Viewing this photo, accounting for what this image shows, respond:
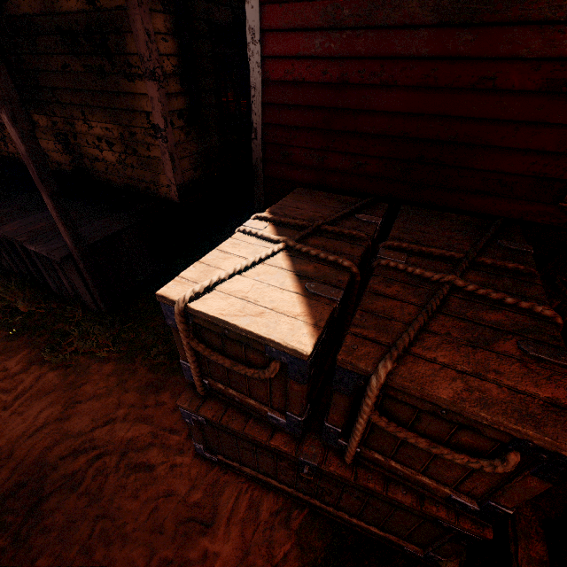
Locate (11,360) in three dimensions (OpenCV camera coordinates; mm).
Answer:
(-3269, 920, 3402)

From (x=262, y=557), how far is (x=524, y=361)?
7.22 feet

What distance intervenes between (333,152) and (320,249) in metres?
1.83

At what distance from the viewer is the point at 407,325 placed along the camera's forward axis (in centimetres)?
146

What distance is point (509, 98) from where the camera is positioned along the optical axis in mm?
2436

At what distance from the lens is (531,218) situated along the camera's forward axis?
281 centimetres

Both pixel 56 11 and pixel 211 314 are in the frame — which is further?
pixel 56 11

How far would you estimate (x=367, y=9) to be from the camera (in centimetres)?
253

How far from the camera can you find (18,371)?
330 cm

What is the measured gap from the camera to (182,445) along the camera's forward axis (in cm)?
269

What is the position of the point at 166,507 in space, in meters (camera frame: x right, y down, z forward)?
(-0.96, 1.82, 2.31)

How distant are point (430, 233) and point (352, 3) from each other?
221 cm

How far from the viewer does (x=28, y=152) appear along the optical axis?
267 cm

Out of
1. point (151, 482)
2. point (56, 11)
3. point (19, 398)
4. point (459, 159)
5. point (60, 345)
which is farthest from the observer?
point (56, 11)

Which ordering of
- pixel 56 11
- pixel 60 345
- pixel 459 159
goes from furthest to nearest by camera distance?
pixel 56 11 > pixel 60 345 > pixel 459 159

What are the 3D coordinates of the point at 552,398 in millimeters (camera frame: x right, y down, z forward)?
(1087, 464, 1146)

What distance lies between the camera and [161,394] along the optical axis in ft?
10.0

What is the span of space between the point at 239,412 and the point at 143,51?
4.37 meters

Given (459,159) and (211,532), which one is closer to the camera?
(211,532)

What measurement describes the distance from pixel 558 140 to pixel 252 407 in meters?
3.35

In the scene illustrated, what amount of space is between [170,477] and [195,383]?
45.3 inches

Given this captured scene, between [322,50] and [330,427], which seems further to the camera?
[322,50]

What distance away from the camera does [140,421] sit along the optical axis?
284 cm
